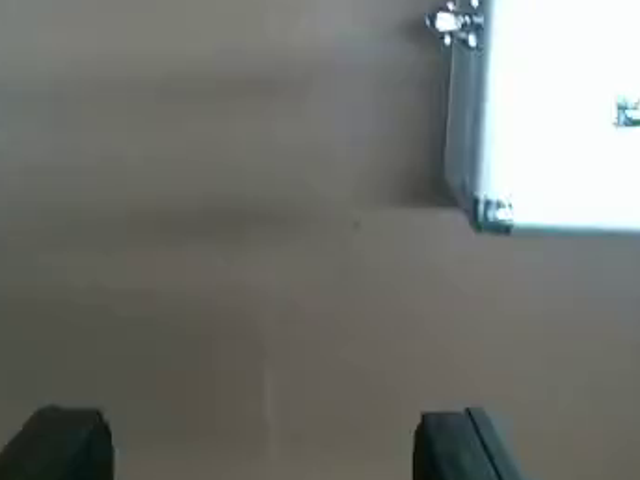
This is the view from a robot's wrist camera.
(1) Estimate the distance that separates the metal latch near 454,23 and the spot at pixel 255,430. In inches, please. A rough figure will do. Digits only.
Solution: 15
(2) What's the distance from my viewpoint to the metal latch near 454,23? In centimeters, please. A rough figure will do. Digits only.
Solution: 45
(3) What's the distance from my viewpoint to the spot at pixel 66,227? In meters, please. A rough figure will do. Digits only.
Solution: 0.60
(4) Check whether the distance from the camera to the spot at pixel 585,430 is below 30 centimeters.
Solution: no
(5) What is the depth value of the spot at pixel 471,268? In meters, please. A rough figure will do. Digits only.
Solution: 0.59
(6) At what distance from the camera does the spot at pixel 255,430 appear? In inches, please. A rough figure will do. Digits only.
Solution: 25
